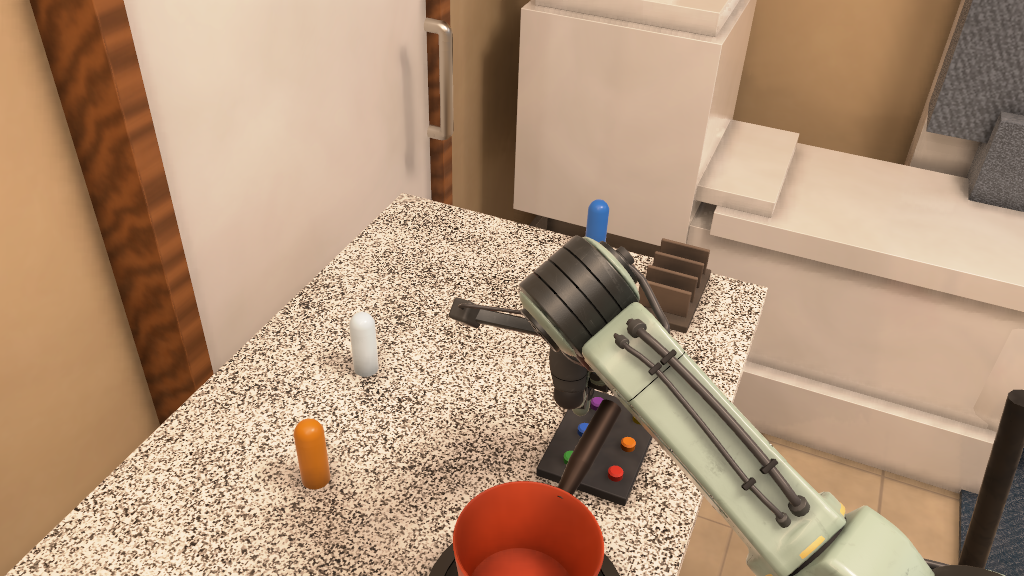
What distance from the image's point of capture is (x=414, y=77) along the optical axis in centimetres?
162.3

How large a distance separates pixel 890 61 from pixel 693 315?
138.3 cm

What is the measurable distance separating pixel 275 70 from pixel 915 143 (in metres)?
1.63

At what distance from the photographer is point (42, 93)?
0.95m

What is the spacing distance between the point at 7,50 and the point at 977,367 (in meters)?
1.87

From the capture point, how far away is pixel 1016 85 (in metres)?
1.86

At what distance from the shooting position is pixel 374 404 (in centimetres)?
100.8

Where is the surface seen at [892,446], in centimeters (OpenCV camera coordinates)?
(89.6, 37.3, 204.5)

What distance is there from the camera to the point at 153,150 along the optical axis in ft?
3.29

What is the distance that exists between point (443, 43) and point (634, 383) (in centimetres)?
102.1

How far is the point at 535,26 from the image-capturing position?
1.84m

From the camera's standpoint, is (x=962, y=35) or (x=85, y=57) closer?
(x=85, y=57)

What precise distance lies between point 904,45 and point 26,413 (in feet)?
6.69

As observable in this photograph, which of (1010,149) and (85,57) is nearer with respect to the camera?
(85,57)

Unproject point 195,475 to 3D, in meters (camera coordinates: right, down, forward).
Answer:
(-0.334, 0.198, 0.917)

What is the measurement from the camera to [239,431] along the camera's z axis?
96.8 centimetres

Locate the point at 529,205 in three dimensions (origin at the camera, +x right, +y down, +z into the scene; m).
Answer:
(0.043, -0.201, 2.113)

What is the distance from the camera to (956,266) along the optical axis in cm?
177.4

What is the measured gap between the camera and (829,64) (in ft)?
7.33

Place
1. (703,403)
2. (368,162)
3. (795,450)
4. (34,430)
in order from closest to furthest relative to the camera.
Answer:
(703,403)
(34,430)
(368,162)
(795,450)

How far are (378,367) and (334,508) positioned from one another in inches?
8.35

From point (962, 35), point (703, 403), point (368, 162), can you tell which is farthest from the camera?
point (962, 35)

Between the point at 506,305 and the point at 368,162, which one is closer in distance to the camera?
the point at 506,305
